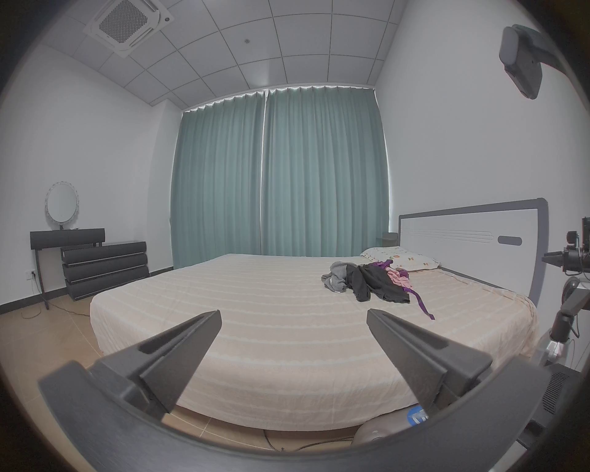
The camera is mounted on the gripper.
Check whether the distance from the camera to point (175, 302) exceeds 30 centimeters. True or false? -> true
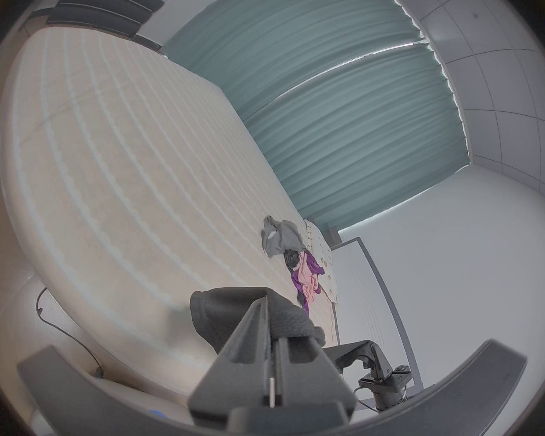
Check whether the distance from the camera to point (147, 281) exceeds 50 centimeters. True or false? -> false
